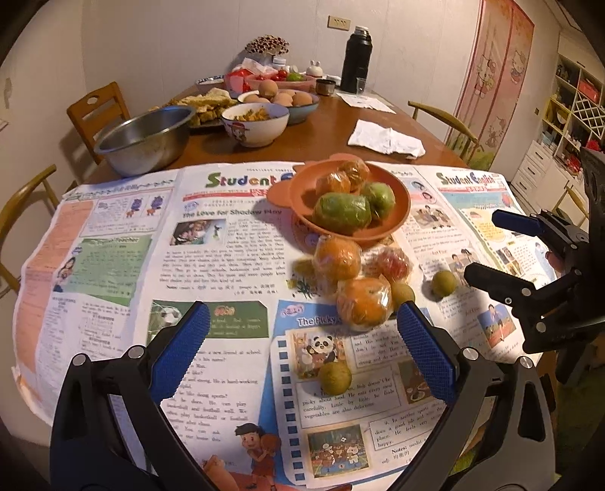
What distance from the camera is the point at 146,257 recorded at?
0.20 metres

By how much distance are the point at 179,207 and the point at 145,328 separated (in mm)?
152

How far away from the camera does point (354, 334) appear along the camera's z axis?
0.17 meters

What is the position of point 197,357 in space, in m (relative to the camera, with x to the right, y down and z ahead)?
(-0.078, 0.088, 0.147)

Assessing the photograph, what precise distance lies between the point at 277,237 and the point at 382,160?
10.26 inches

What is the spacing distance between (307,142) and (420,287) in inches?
12.32

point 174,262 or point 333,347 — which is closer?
point 333,347

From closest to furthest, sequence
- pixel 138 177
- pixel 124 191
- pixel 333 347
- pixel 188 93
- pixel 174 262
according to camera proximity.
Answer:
pixel 333 347 → pixel 174 262 → pixel 124 191 → pixel 138 177 → pixel 188 93

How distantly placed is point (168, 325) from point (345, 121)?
0.54 metres

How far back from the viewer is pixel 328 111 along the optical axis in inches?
21.65

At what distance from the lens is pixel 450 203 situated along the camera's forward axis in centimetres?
31.1

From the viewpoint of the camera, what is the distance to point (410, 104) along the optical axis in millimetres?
1079

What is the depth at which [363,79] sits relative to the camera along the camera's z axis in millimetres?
680

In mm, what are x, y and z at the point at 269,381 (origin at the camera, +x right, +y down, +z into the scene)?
(-23, 99, 142)

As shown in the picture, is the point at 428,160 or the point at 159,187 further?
the point at 428,160

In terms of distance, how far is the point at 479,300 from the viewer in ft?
0.64

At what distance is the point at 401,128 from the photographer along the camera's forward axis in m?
0.53

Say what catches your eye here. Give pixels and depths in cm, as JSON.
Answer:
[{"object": "steel bowl", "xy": [145, 139], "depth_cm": 24.1}, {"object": "black flask", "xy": [356, 58], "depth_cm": 66.2}]
